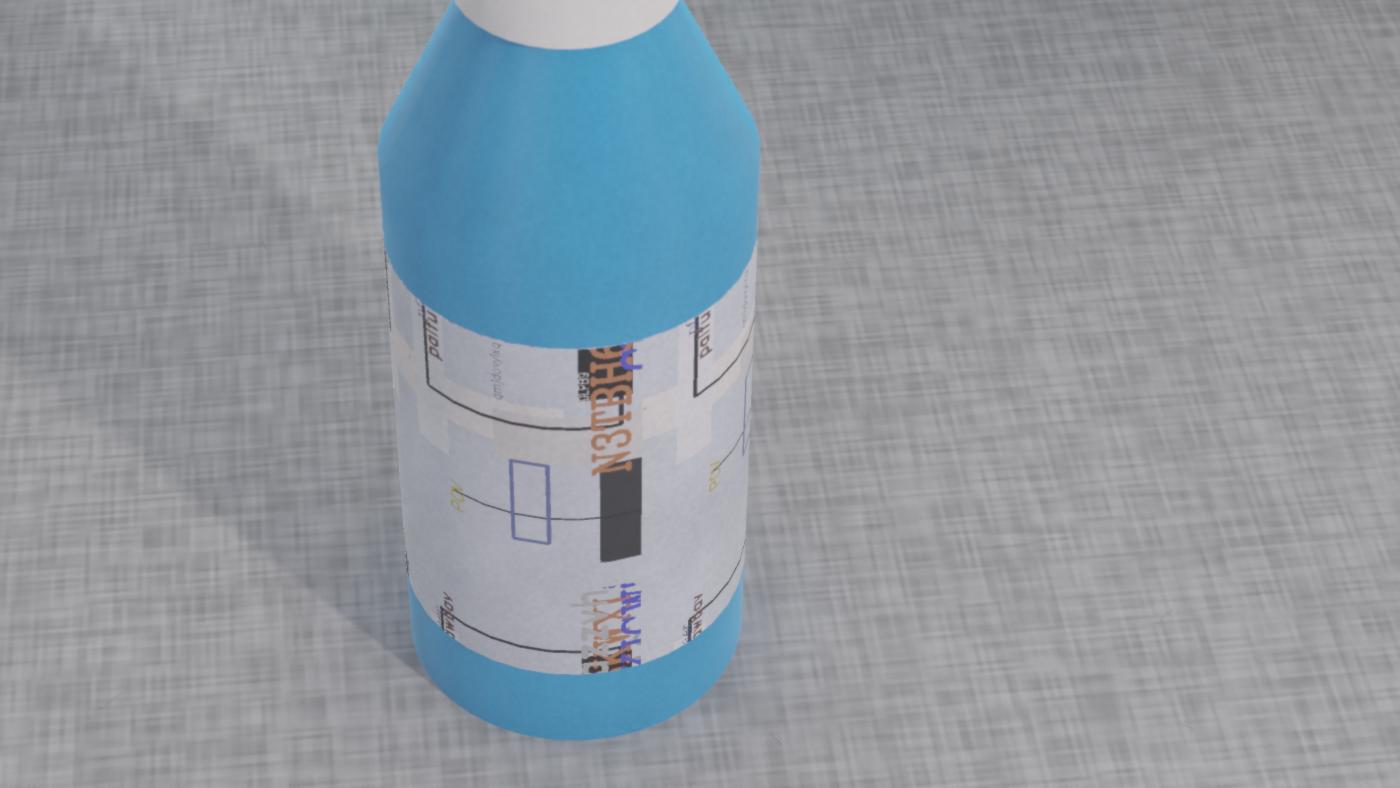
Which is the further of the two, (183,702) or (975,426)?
(975,426)

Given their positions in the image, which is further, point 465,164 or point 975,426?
point 975,426

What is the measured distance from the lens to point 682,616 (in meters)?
0.445

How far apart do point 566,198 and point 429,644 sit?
9.6 centimetres

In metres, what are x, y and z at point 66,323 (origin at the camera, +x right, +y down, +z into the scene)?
(-0.107, -0.012, 0.519)

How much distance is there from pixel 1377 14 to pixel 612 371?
0.799 feet

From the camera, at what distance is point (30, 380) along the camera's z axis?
0.509 metres

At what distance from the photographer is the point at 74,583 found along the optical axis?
0.476 metres

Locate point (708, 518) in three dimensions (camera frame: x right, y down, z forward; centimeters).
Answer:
(0.1, 1.8, 43.5)

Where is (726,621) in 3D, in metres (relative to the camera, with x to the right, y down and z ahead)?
(0.004, 0.034, 0.458)

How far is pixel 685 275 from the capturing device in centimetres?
39.9

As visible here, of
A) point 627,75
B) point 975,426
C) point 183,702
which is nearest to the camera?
point 627,75

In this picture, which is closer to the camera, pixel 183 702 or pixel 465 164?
pixel 465 164

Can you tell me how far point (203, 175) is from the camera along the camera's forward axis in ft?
1.798

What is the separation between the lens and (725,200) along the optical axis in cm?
39.9

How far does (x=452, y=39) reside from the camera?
1.283ft

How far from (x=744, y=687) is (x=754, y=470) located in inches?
1.83

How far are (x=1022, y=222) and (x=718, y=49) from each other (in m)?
0.073

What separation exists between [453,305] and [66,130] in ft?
0.590

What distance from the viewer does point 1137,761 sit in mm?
454

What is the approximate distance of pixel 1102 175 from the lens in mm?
553

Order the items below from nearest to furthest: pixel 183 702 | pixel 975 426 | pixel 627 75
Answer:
pixel 627 75, pixel 183 702, pixel 975 426

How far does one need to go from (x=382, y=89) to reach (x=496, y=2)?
7.57 inches
